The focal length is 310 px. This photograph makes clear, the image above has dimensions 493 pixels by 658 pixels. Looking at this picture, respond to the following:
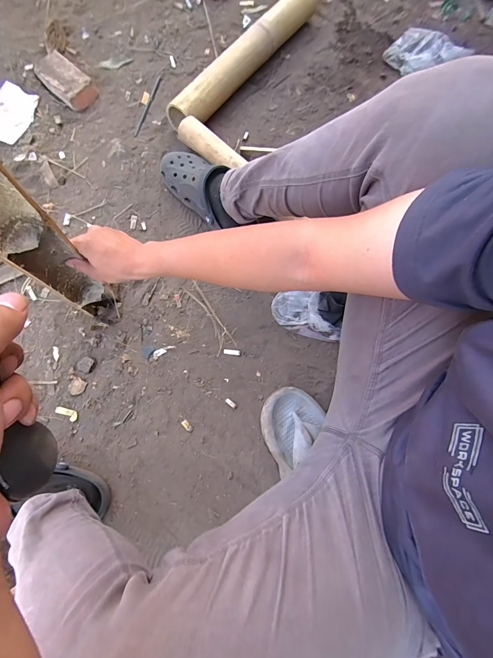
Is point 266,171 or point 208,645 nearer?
point 208,645

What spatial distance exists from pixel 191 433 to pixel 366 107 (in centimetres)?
55.0

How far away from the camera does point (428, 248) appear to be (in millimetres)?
258

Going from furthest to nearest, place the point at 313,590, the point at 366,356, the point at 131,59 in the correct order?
the point at 131,59
the point at 366,356
the point at 313,590

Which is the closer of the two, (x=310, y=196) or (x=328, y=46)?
(x=310, y=196)

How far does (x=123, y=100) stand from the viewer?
2.548 feet

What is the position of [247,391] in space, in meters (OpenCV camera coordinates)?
(-0.003, 0.126, 0.607)

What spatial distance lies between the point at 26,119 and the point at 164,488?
0.933 meters

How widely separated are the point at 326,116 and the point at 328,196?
1.792 feet

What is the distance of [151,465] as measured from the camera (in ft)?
1.836

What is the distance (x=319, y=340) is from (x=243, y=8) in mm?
976

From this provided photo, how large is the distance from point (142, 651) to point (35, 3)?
1395 mm

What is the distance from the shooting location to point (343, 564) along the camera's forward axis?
28.6cm

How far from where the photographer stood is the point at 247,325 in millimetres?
648

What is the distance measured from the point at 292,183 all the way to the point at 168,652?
0.508m

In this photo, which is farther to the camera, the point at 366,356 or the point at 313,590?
the point at 366,356

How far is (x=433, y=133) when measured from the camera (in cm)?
28.9

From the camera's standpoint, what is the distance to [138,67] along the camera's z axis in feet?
2.636

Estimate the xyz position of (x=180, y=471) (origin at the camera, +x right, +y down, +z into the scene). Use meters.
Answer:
(-0.128, 0.270, 0.561)

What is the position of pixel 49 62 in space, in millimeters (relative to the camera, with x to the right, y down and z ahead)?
(-508, -679, 756)

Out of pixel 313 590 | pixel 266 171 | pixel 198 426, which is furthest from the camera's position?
pixel 198 426

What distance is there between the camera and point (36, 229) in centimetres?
33.4

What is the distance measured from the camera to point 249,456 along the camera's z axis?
1.897 feet
